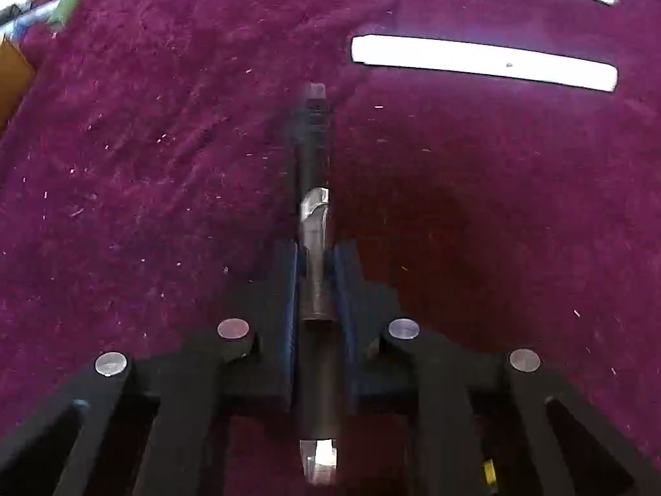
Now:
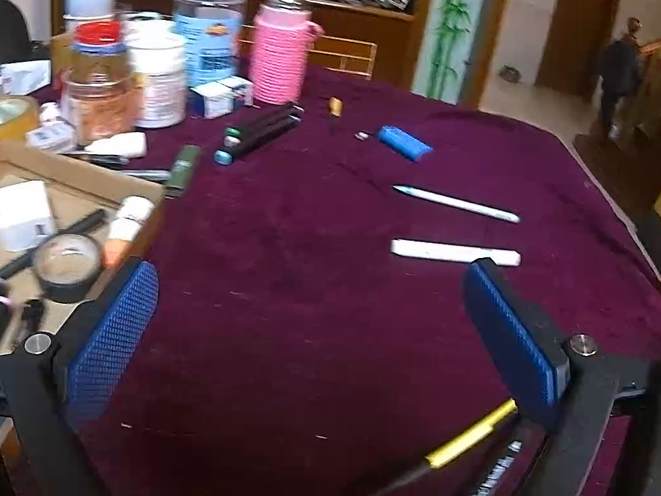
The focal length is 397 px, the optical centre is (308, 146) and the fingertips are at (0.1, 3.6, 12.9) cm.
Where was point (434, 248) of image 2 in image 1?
[441, 50]
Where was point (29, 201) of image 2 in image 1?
out of view
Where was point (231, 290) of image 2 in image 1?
[67, 166]
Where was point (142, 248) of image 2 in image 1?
out of view
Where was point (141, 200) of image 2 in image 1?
out of view
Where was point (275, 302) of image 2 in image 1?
[120, 179]
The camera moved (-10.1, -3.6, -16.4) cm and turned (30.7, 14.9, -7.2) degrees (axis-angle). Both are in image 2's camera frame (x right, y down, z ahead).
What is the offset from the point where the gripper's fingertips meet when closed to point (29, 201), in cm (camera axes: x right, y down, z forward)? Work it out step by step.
Same point in image 1: out of view, so can't triangulate
Depth by eye: about 26.3 cm
Right of the camera: about -22.8 cm
Down from the camera: about 4.5 cm
Offset = (right, down, depth) - fingertips = (-22.8, 4.5, 26.3) - (0.1, 3.6, 12.9) = (-22.9, 0.9, 13.4) cm
Between the fingers? no
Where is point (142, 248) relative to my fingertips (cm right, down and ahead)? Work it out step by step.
Same point in image 1: out of view, so can't triangulate
Depth by eye: about 27.4 cm
Right of the camera: about -12.5 cm
Down from the camera: about 7.7 cm
Offset = (right, down, depth) - fingertips = (-12.5, 7.7, 27.4) - (0.1, 3.6, 12.9) = (-12.6, 4.1, 14.5) cm
Between the fingers? no
